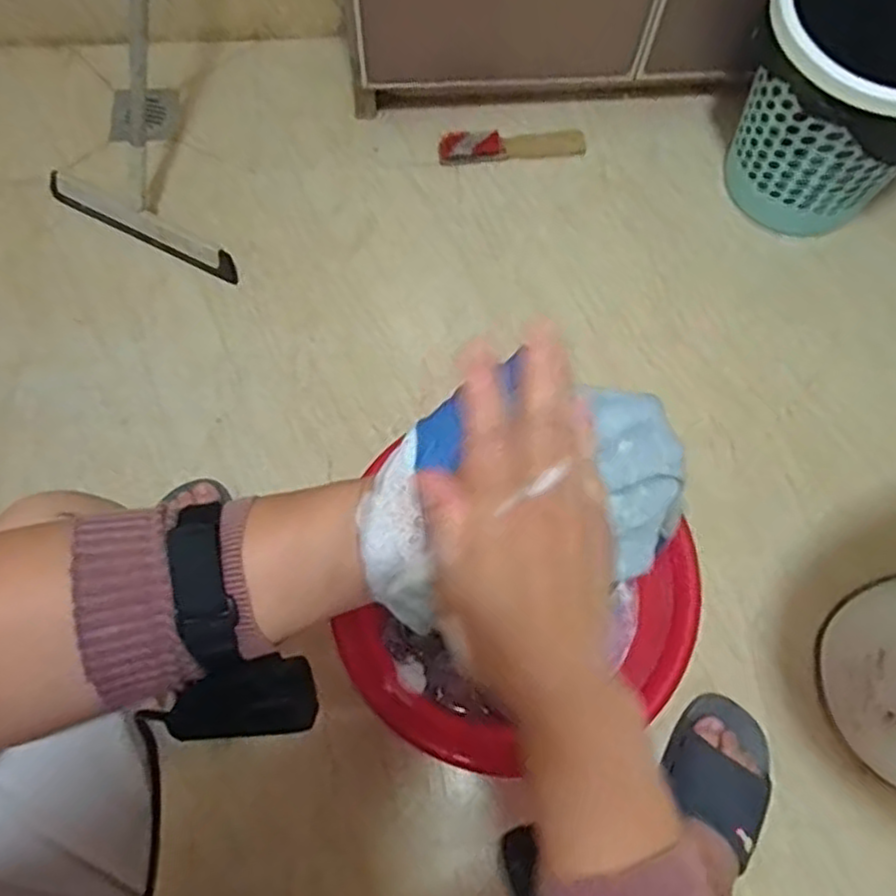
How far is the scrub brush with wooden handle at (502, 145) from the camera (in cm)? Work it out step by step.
Opposite edges: (437, 148), (585, 141)
Real span ≈ 21.7 cm
Span in the image = √((585 - 437)² + (148 - 141)²) = 148 px
Focal length ≈ 720 px
Depth = focal length × real span / span in the image = 720 × 21.7 / 148 = 105.6 cm
